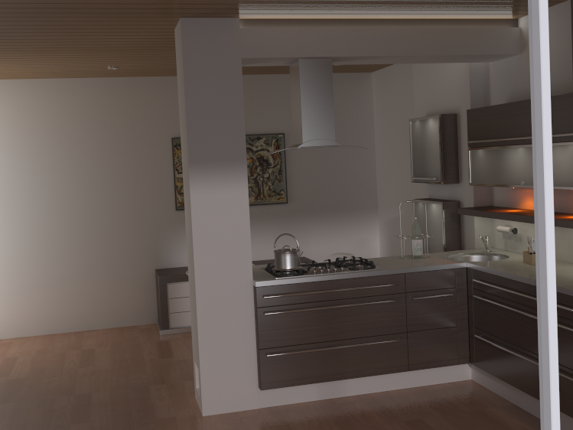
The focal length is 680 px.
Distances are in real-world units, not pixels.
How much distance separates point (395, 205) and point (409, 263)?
2.53 m

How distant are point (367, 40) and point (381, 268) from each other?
5.33 feet

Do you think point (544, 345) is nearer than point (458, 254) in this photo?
Yes

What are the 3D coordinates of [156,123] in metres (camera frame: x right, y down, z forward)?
(-1.42, -1.00, 7.34)

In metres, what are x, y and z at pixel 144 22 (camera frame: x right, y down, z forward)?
(-0.96, -1.31, 4.55)

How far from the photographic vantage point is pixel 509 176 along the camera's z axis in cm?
486

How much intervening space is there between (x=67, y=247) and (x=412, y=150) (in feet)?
12.2

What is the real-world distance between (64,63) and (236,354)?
321 centimetres

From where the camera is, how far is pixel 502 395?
4790mm

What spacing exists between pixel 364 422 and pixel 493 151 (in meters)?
2.16

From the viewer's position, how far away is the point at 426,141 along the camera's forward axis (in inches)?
238

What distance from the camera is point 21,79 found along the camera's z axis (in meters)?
6.96

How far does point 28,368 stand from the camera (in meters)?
5.99

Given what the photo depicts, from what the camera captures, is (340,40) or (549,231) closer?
(549,231)

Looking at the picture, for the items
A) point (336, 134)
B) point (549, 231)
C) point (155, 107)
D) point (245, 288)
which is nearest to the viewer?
point (549, 231)

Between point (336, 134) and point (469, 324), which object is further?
point (336, 134)

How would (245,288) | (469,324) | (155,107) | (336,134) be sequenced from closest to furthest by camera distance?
1. (245,288)
2. (469,324)
3. (155,107)
4. (336,134)

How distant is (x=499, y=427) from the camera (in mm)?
4287

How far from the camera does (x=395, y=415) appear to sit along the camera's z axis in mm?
4541

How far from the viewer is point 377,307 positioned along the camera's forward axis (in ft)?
16.0

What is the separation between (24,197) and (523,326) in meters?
5.10

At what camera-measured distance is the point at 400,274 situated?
490 cm

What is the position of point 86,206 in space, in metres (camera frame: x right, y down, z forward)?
(-2.14, -0.09, 7.21)
